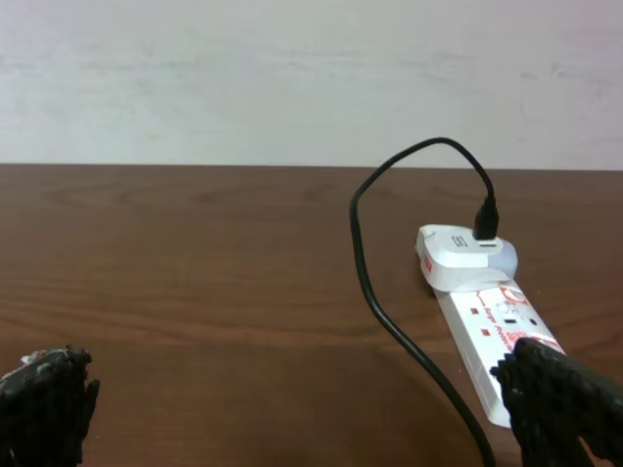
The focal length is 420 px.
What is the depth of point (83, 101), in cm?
58.9
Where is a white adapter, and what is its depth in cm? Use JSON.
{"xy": [467, 266], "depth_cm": 32.7}
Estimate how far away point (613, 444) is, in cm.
6.4
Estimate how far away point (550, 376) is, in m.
0.079
